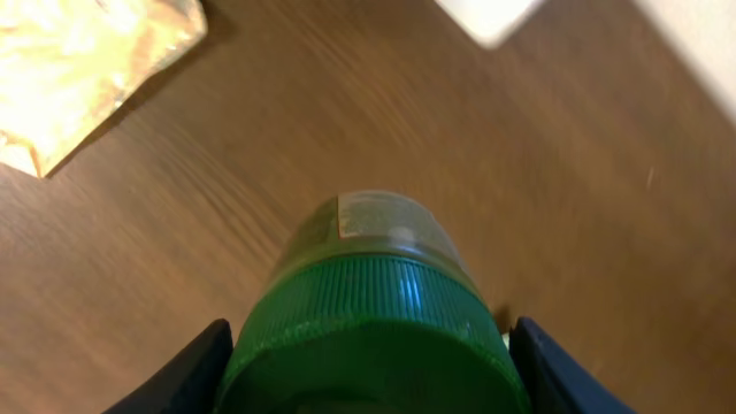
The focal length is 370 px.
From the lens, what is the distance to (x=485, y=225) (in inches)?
13.88

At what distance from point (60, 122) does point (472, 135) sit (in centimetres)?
36.4

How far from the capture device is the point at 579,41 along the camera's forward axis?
35.0cm

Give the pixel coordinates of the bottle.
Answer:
[374,311]

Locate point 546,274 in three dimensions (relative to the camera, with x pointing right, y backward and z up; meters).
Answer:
(0.175, -0.358, -0.066)

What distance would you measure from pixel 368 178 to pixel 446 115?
0.307ft

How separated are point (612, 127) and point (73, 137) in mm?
494

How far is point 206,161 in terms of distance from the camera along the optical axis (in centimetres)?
33.6

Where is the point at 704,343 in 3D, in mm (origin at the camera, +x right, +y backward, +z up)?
(340, -370, -138)

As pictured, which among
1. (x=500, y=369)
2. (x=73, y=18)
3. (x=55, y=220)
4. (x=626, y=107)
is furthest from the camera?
(x=626, y=107)

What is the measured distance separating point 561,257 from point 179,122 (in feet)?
1.239

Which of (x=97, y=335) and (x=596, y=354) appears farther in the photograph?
(x=596, y=354)

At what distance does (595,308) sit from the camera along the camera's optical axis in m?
0.362

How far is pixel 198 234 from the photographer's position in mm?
338

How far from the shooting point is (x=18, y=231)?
1.082ft

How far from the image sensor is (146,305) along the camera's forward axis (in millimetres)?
339

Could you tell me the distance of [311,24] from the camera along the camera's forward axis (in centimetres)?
33.6

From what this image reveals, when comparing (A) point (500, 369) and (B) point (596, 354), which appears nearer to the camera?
(A) point (500, 369)
